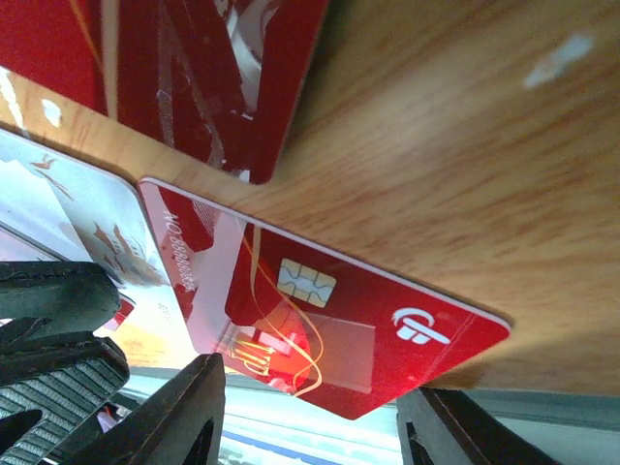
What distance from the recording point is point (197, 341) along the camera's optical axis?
10.8cm

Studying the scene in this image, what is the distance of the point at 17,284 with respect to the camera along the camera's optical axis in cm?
7.8

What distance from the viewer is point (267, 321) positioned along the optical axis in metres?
0.07

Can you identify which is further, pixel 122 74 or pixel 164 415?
pixel 164 415

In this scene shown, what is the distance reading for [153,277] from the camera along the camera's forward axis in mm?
80

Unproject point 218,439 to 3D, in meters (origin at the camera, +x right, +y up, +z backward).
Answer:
(-0.020, -0.048, -0.087)

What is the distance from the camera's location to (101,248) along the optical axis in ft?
0.26

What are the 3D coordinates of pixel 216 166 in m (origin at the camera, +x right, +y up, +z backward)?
(-0.010, 0.007, -0.043)

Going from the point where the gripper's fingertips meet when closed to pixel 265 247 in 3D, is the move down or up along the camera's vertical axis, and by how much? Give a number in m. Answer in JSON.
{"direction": "up", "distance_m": 0.031}

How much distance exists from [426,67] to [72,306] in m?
0.09

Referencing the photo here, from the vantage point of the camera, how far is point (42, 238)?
8.9 cm

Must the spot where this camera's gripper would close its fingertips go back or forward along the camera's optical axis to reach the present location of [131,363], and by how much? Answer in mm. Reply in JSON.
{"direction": "forward", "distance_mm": 103}

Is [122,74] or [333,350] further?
[333,350]

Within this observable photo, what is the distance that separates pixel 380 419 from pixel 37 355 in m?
0.09

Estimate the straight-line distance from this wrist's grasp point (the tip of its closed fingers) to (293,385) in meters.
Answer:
0.01

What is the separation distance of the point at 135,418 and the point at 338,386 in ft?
0.15

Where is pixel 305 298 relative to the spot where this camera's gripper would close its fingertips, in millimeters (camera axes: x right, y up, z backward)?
(-1, 23, 33)

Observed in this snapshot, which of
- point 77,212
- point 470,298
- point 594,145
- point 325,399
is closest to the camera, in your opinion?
point 594,145

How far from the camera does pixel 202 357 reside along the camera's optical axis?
0.271 feet

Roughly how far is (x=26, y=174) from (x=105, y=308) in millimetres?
41

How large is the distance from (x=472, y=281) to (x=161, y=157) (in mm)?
40

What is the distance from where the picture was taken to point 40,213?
76 mm

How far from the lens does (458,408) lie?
0.06 m

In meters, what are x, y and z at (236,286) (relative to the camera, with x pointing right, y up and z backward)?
(-0.012, -0.010, -0.068)

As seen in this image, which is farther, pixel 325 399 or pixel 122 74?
pixel 325 399

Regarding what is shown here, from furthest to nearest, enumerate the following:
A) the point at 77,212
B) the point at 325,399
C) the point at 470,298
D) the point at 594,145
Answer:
1. the point at 325,399
2. the point at 77,212
3. the point at 470,298
4. the point at 594,145
